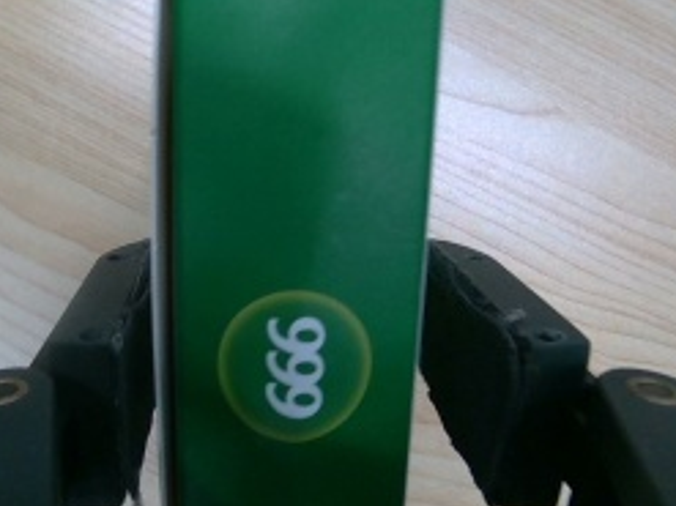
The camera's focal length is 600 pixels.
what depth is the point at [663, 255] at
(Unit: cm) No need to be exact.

23 centimetres from the camera.

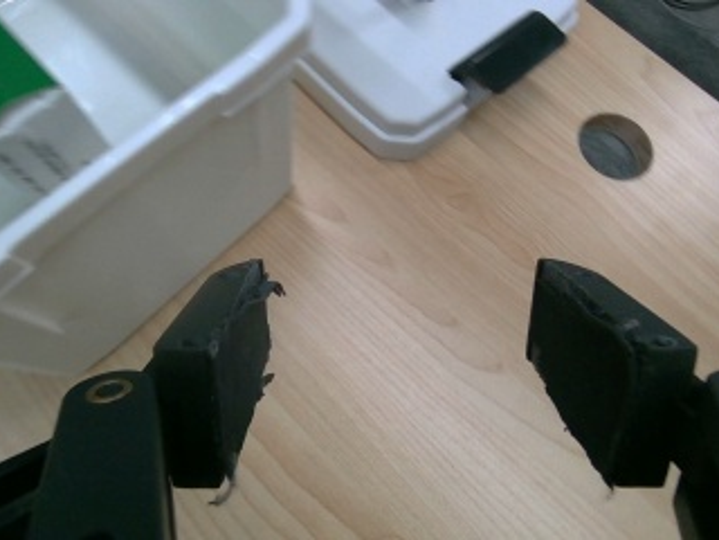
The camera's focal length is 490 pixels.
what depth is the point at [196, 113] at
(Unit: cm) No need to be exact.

15 centimetres from the camera.

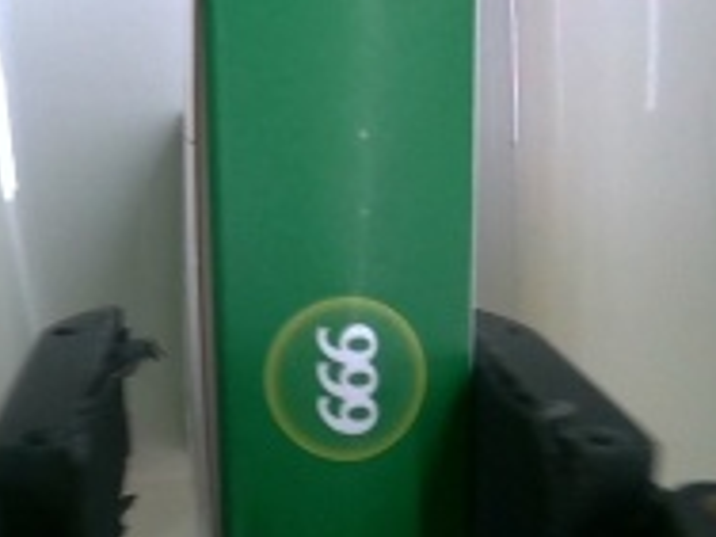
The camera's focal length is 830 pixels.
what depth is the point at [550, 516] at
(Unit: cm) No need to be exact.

8 centimetres from the camera.

